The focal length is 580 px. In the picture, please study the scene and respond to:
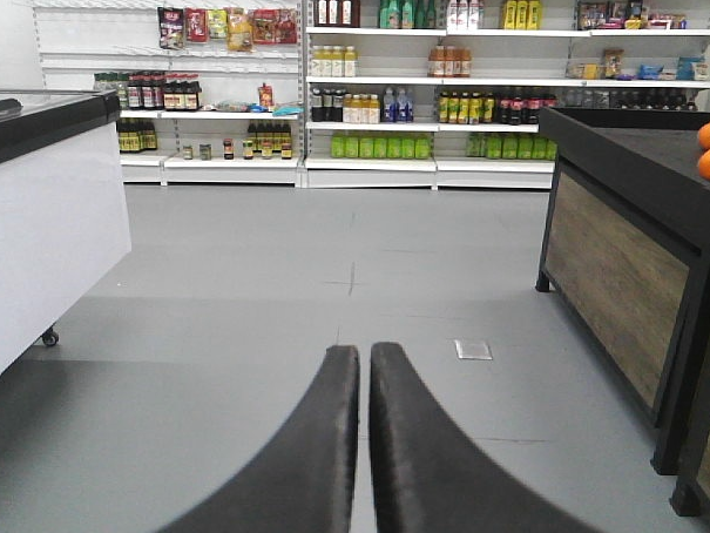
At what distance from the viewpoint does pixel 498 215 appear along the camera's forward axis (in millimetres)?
3384

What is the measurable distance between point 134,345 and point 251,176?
2.08m

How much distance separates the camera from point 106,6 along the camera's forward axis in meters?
3.83

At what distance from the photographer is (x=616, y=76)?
379.9 centimetres

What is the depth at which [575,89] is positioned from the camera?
12.654 ft

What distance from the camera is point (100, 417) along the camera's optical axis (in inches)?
64.47

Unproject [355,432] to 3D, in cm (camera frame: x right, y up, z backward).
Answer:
(0.0, -2.8, -9.8)

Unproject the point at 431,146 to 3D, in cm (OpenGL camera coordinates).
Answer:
(53.4, 84.7, -404.2)

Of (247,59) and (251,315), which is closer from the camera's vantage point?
(251,315)

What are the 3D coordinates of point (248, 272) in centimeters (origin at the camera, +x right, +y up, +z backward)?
(-47.3, -2.8, -257.1)

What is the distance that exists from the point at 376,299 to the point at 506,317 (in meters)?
0.51

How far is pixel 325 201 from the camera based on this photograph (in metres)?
3.63

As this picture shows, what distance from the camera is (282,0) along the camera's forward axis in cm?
381.0

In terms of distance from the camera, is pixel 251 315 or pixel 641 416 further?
pixel 251 315

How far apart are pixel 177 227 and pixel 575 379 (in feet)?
7.12

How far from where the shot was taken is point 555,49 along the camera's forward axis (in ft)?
12.70

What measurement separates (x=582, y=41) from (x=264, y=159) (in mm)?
2281

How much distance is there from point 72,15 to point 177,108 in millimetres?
972

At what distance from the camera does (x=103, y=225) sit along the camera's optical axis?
67.11 inches

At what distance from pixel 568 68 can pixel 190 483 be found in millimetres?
3616

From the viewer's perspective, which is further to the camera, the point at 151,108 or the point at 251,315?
the point at 151,108

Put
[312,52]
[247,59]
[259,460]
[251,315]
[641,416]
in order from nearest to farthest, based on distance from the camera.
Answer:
[259,460]
[641,416]
[251,315]
[312,52]
[247,59]

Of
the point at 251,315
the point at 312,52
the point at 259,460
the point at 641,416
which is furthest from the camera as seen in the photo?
the point at 312,52
